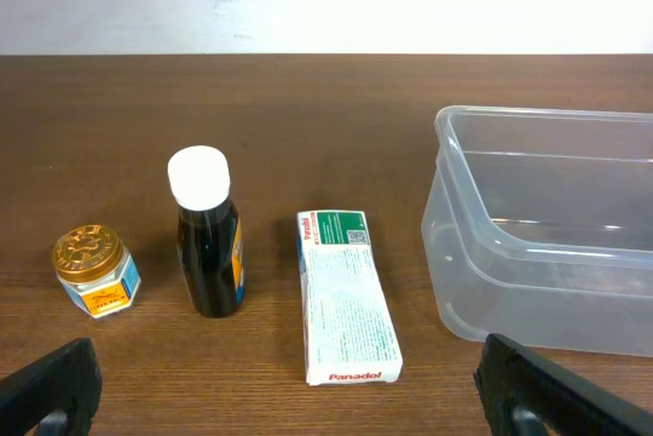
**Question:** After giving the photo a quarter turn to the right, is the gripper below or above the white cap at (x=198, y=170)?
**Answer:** Below.

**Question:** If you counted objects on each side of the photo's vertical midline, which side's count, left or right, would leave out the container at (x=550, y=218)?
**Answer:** Left.

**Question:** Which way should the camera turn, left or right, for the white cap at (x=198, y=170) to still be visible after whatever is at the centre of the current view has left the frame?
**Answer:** Left.

